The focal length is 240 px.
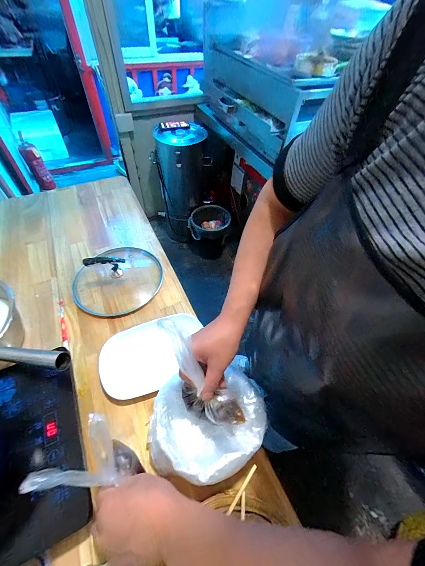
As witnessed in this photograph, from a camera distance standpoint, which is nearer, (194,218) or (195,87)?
(194,218)

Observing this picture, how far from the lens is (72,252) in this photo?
0.701 metres

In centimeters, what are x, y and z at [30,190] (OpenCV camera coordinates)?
(-139.2, -70.8, 184.1)

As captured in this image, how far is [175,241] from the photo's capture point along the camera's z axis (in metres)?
1.797

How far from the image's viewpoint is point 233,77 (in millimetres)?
964

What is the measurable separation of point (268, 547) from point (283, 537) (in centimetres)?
1.5

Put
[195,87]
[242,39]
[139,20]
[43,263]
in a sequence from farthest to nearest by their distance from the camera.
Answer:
[195,87] → [139,20] → [242,39] → [43,263]

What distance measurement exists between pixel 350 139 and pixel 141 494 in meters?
0.421

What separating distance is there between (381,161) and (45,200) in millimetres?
959

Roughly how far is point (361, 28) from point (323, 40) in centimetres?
11.7

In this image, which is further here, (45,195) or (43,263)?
(45,195)

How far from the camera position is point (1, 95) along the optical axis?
1435 mm

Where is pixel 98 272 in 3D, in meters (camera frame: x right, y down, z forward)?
(-0.316, -0.030, 0.666)

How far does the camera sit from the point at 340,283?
20.3 centimetres

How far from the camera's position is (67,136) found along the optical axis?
1972mm

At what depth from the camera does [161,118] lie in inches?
51.32

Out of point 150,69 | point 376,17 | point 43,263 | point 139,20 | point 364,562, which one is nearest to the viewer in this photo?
point 364,562

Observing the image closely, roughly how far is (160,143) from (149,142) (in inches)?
10.56

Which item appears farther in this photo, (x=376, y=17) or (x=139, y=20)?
(x=139, y=20)

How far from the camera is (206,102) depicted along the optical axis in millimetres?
1261

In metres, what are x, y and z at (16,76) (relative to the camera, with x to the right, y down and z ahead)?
(-1.048, -1.102, 1.284)

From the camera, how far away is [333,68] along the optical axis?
0.779 meters

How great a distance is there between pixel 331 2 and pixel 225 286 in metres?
1.351
